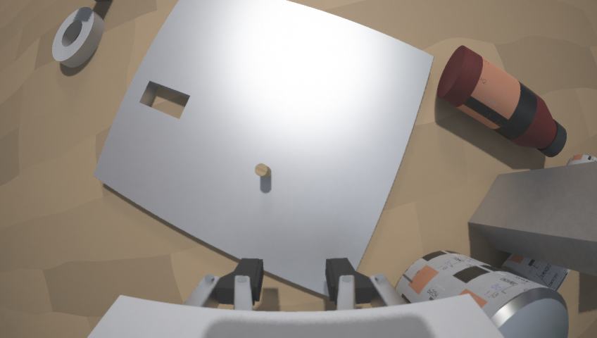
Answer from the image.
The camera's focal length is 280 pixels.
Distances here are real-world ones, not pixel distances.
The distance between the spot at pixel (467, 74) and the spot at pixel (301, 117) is 0.12 metres.
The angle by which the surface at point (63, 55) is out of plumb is 90 degrees.
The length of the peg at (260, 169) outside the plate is 0.02 metres.
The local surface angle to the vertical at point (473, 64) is 90 degrees.
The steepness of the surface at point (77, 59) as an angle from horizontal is 90 degrees.
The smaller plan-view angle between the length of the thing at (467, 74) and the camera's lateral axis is 25 degrees.
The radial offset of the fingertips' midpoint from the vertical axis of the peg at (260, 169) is 0.06 metres.
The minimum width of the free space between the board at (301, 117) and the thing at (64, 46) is 0.09 metres.
